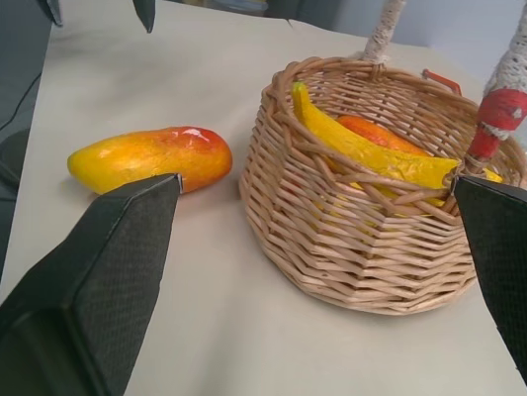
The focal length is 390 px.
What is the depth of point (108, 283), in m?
0.061
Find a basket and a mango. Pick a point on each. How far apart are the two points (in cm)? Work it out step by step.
Basket: pixel (357, 237), depth ~ 21.7 cm
Mango: pixel (195, 152), depth ~ 27.2 cm
Gap in the image plane ~ 11.3 cm
Depth gap = 27.2 - 21.7 = 5.5 cm
Straight-line distance = sqrt(gap in the image plane**2 + depth gap**2) = sqrt(11.3**2 + 5.5**2) = 12.6 cm
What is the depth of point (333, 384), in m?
0.214
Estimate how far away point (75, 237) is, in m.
0.062
